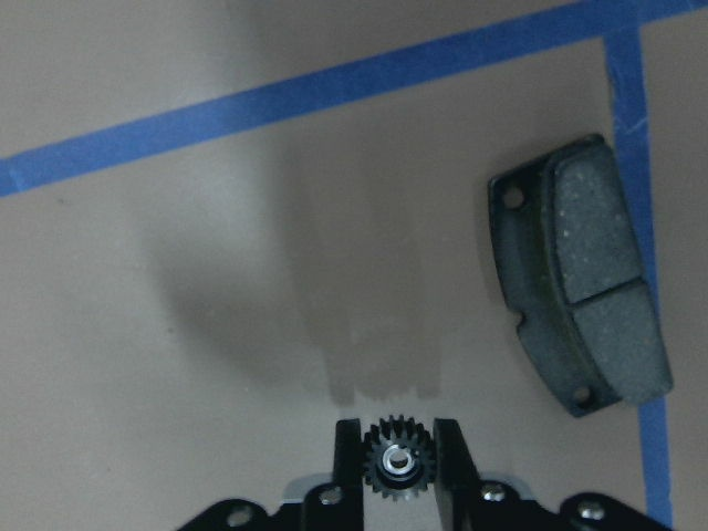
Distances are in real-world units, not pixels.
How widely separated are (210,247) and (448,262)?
0.072 meters

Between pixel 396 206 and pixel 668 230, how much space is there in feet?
0.285

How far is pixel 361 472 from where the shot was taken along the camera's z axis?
127 mm

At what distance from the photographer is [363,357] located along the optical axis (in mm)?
168

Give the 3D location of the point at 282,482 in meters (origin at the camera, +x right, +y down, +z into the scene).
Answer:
(-0.026, 0.076, 0.181)

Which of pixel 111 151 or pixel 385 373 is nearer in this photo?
pixel 111 151

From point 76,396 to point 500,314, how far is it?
0.139 meters

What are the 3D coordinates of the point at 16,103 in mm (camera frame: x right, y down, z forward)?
(-91, -44, 137)

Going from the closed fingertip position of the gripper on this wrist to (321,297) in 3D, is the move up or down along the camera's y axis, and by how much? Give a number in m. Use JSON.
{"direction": "up", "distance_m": 0.048}

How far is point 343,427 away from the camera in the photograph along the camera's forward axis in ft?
0.495

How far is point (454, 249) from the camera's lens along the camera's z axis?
0.158 m

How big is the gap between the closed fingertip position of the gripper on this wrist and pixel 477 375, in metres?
0.037

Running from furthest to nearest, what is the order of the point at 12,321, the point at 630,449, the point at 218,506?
the point at 630,449 → the point at 12,321 → the point at 218,506

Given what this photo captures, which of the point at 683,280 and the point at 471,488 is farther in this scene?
the point at 683,280

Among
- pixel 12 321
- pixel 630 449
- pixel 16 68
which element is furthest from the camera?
pixel 630 449

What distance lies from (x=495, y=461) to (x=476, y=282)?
0.229 feet

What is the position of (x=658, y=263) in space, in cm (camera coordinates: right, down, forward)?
(9.7, -0.1, 16.4)

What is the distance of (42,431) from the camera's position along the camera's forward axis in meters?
0.168

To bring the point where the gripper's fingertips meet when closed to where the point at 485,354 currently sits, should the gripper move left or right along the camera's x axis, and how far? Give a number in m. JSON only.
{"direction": "right", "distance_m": 0.030}

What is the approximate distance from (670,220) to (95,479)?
208 mm

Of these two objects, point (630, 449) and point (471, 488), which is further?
point (630, 449)

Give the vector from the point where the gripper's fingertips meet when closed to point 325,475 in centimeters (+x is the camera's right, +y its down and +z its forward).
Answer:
(-2.3, 1.6, 2.1)

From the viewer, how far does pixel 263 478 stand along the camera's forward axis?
18.0 cm

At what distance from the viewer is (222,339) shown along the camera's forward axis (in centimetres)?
16.2

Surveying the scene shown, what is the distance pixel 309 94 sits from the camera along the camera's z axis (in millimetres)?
141

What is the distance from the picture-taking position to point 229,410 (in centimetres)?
17.0

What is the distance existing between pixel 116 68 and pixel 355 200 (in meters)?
0.073
